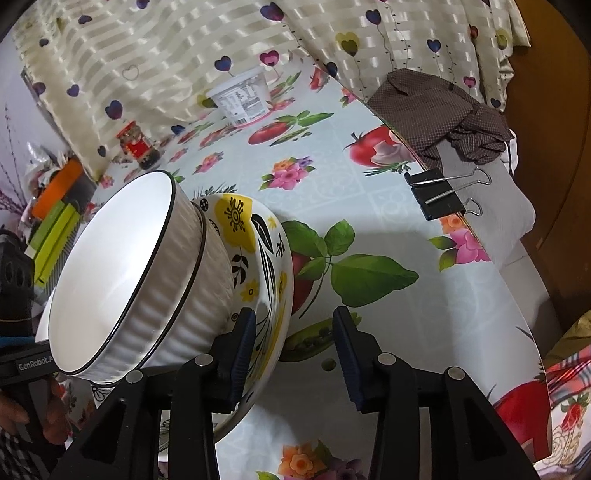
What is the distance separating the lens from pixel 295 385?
0.364 feet

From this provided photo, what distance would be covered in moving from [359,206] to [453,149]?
451 millimetres

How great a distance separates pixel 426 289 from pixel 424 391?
0.069m

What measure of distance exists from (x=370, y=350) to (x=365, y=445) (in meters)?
0.055

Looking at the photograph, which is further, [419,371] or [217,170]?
[217,170]

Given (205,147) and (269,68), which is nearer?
(205,147)

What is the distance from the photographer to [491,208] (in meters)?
0.352

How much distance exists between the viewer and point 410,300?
4.63 inches

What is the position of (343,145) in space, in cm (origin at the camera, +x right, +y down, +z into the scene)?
(5.1, -9.9, 23.4)

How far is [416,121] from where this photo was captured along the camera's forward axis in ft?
1.508

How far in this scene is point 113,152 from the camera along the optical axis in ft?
2.034

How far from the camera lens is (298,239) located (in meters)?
0.177

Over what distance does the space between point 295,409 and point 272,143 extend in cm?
29.3

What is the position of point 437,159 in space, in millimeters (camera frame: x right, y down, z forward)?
(313, -182, 439)

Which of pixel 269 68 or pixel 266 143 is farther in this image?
pixel 269 68

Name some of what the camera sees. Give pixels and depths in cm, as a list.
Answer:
- brown cloth [440, 112]: 41.8 cm
- binder clip [440, 193]: 15.1 cm

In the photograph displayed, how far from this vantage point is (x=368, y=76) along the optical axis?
0.527 meters

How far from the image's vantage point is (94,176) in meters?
0.557
